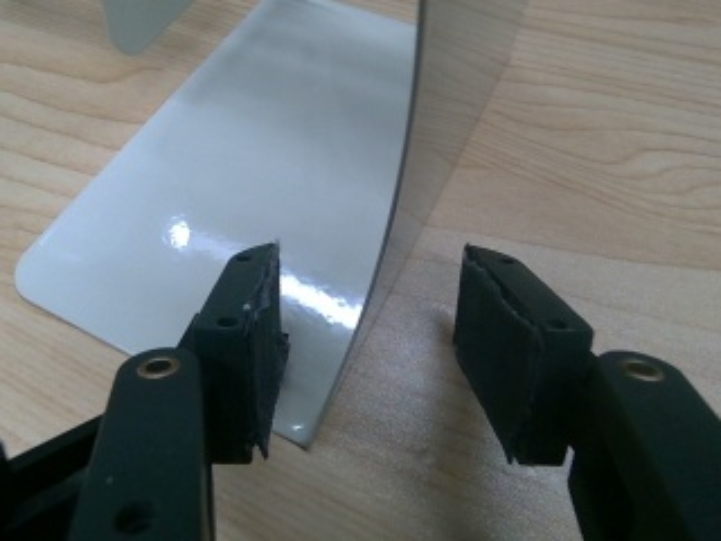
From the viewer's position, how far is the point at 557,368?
7.1cm

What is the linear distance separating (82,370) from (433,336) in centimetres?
8.0

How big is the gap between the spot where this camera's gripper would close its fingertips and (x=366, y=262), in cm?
1.4

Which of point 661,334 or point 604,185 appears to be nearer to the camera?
point 661,334

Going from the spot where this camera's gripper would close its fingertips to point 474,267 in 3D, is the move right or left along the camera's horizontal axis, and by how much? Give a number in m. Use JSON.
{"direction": "right", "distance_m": 0.019}

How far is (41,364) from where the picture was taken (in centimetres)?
10.6

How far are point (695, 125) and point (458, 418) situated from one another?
11.7cm

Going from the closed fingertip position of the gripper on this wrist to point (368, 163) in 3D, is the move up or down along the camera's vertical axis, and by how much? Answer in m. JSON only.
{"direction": "up", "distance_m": 0.039}

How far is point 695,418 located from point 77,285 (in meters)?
0.123

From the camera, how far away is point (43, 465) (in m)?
0.060

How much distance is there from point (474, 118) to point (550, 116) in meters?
0.025

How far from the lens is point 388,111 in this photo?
0.148 m

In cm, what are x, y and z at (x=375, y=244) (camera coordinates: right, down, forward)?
(0.3, -0.7, 12.4)

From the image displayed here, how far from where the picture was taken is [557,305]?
0.077 metres

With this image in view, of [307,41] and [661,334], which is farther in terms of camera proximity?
[307,41]

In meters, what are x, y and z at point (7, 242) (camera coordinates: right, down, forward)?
(-0.092, -0.007, 0.121)

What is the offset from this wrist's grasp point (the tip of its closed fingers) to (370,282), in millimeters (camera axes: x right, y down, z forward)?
(1, -6, 3)

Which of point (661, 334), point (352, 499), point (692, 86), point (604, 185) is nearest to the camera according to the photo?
point (352, 499)

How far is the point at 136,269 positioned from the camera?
11.8 cm

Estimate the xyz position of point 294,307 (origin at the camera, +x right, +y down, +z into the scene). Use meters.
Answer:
(-0.016, 0.009, 0.115)

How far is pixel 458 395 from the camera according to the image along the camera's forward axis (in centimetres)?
10.6

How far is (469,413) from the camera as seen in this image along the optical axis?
4.11 inches

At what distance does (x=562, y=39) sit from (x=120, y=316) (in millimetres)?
164

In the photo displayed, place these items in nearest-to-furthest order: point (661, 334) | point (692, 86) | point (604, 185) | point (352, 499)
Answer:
1. point (352, 499)
2. point (661, 334)
3. point (604, 185)
4. point (692, 86)

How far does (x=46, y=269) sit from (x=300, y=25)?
0.114 metres

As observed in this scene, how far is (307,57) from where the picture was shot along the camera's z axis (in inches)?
6.30
